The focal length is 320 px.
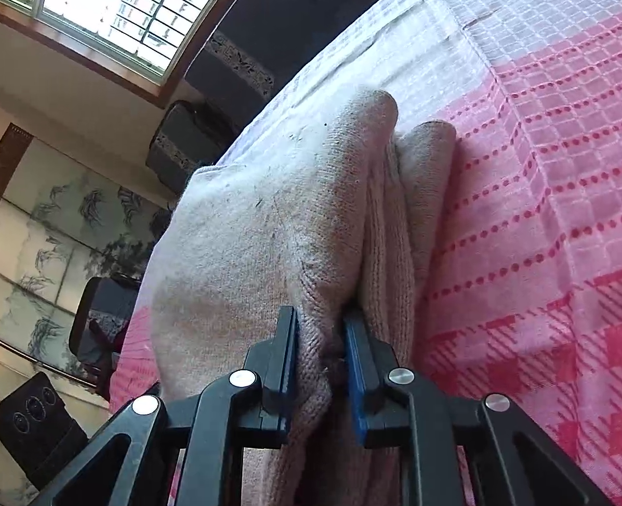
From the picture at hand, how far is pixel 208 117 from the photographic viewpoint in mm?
1513

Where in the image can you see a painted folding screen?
(32, 245)

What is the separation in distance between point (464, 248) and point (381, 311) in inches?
1.97

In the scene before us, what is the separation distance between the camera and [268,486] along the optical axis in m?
0.091

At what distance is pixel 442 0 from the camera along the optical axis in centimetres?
21.8

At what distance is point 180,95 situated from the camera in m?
1.526

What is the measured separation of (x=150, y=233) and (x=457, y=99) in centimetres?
229.6

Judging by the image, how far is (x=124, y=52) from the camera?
1430 millimetres

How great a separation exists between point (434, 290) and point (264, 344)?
7.8 cm

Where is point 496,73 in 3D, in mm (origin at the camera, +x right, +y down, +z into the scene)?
(107, -102, 141)

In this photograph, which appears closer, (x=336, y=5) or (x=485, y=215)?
(x=485, y=215)

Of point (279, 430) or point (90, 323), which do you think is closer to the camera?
point (279, 430)

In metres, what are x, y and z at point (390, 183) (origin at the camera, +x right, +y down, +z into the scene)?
(0.037, -0.032, 0.144)

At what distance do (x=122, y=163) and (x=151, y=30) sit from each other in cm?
99.1

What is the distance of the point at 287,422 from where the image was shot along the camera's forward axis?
0.075 m

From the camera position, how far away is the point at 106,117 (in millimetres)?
1651

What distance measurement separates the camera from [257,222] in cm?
18.5

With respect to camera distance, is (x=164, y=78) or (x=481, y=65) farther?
(x=164, y=78)
